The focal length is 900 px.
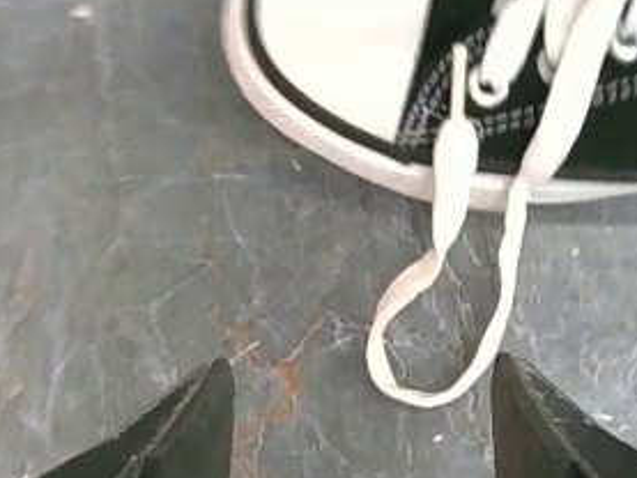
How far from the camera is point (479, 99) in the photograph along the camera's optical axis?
0.212 m

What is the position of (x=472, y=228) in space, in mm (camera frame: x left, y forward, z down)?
(-43, 250, -3)

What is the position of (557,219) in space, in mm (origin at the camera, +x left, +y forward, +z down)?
(-66, 246, -5)

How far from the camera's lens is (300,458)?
250 mm

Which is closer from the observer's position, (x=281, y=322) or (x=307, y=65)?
(x=307, y=65)

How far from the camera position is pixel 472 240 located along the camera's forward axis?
249mm

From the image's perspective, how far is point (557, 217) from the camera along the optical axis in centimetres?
24.6

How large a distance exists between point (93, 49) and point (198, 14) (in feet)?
0.113

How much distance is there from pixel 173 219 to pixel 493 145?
9.9 cm

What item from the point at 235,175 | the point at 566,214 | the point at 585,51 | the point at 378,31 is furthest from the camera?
the point at 235,175

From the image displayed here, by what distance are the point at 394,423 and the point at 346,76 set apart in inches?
3.73

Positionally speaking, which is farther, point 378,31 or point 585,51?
point 378,31

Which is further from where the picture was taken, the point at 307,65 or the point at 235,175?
the point at 235,175

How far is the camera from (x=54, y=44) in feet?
0.930

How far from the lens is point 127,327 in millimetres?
265

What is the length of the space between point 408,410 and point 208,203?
83mm

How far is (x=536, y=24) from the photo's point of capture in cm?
20.5

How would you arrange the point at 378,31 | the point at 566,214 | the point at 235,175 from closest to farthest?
the point at 378,31 < the point at 566,214 < the point at 235,175

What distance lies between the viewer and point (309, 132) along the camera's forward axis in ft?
0.754

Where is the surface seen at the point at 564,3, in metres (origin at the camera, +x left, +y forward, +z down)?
(-0.055, 0.201, -0.053)

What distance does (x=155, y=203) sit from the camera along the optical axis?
10.60 inches

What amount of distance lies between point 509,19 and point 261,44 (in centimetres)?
6.2

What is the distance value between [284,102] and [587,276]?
94mm
